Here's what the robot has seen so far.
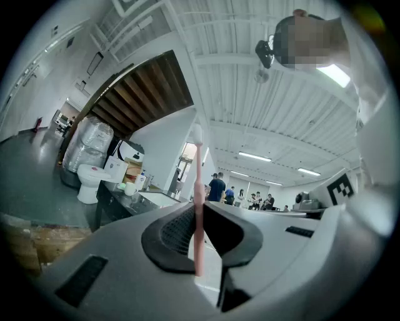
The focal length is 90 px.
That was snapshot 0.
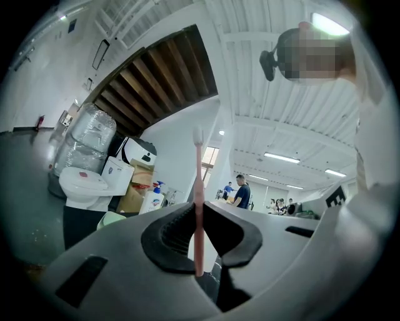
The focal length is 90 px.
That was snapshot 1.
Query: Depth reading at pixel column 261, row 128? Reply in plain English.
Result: The depth of pixel column 261, row 128 is 2.16 meters.
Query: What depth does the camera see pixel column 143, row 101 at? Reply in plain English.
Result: The camera's distance to pixel column 143, row 101 comes out to 1.50 meters.
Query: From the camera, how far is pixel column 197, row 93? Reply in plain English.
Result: Measured from the camera, pixel column 197, row 93 is 1.67 meters away.
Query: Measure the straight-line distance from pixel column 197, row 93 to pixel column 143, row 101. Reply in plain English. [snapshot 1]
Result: Pixel column 143, row 101 lies at a distance from pixel column 197, row 93 of about 1.08 meters.
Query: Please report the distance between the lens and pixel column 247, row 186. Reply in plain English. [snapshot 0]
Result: The distance between the lens and pixel column 247, row 186 is 4.91 meters.
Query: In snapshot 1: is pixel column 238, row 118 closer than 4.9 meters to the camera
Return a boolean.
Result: True
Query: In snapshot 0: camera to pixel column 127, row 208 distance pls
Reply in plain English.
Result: From the lens, pixel column 127, row 208 is about 0.39 meters away.
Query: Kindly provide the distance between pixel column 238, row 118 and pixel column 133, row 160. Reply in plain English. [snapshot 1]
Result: The 3D distance between pixel column 238, row 118 and pixel column 133, row 160 comes to 2.28 meters.
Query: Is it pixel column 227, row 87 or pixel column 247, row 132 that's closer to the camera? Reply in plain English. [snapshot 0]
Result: Comparing pixel column 227, row 87 with pixel column 247, row 132, the nearer to the camera is pixel column 227, row 87.
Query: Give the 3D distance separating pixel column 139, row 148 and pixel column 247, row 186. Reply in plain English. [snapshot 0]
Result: The direct distance between pixel column 139, row 148 and pixel column 247, row 186 works out to 5.39 meters.
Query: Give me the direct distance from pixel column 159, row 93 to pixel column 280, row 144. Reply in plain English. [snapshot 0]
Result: The 3D distance between pixel column 159, row 93 and pixel column 280, row 144 comes to 3.58 meters.
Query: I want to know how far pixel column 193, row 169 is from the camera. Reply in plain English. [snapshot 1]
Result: In camera coordinates, pixel column 193, row 169 has a depth of 1.35 meters.
